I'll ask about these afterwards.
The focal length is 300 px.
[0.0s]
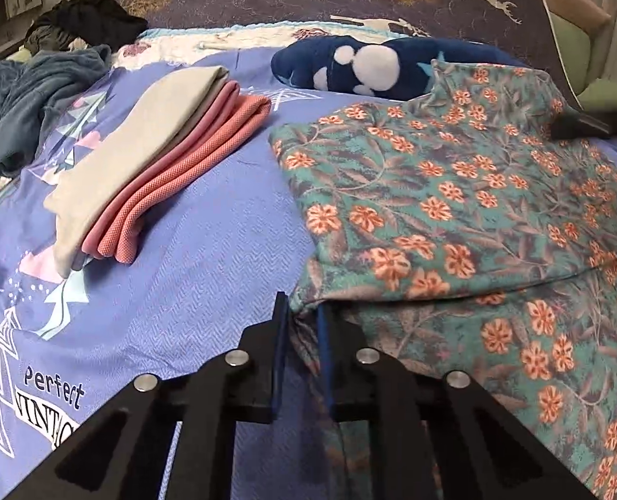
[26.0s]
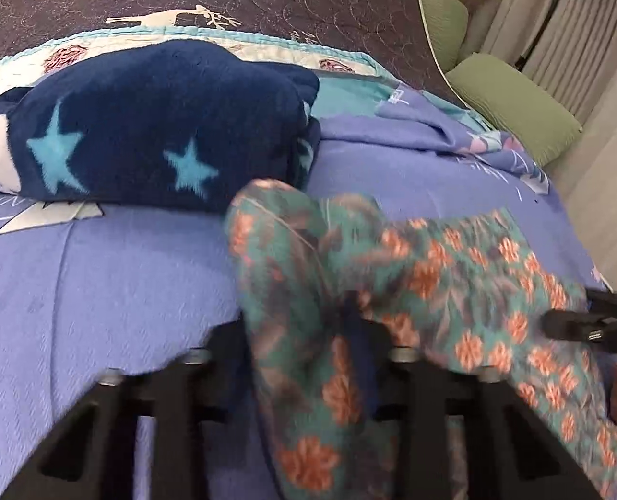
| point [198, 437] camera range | 5.3 cm. |
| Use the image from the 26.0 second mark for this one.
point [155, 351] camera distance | 9.9 cm. |
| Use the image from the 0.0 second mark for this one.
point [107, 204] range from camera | 19.1 cm. |
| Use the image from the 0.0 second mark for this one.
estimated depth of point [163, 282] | 15.8 cm. |
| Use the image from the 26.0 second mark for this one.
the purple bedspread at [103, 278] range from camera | 11.0 cm. |
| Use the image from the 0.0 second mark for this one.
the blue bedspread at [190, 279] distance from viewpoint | 15.4 cm. |
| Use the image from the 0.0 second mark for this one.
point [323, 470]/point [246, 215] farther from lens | Point [246, 215]. |
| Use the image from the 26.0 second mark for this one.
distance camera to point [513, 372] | 12.0 cm. |
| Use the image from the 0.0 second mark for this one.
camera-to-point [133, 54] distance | 61.6 cm. |
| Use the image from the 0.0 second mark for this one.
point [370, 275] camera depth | 12.1 cm. |
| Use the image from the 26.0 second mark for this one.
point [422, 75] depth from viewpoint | 74.5 cm. |
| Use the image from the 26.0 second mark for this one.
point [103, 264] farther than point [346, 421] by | 2.3 cm. |
